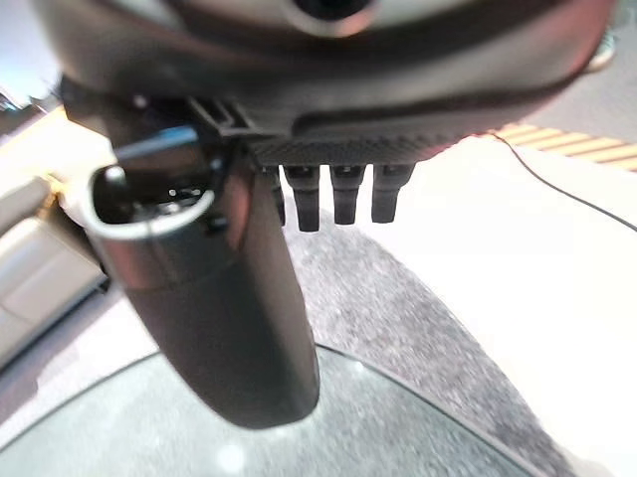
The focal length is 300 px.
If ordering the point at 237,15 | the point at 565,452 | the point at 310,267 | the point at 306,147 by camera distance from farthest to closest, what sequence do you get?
the point at 310,267 > the point at 565,452 > the point at 306,147 > the point at 237,15

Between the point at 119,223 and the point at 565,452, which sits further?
the point at 565,452

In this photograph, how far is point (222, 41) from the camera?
4.1 centimetres

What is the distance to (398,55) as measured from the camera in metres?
0.044

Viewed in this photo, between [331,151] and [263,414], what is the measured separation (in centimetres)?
6.6

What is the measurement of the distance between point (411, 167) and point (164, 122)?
0.089 metres

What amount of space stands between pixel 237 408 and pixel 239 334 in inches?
0.89

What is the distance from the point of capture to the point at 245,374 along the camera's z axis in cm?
6.8

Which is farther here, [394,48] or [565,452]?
[565,452]

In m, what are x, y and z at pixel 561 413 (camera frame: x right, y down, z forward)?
(0.255, 0.170, 0.311)

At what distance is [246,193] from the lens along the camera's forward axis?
0.058m

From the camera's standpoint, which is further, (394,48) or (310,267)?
(310,267)

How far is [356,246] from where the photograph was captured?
0.600 metres

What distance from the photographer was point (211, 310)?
58mm

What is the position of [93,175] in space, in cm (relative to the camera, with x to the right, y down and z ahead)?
(-3.9, -1.3, 5.4)

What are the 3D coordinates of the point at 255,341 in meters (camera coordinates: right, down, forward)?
(-0.013, 0.020, 0.066)

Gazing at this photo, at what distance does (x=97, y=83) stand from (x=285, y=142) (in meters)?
0.030

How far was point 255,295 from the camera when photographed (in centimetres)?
6.3

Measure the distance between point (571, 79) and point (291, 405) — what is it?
0.093 meters

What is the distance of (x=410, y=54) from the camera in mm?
44

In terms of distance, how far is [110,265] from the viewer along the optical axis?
0.173ft

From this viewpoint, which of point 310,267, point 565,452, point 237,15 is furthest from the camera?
point 310,267

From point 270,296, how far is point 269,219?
17 millimetres
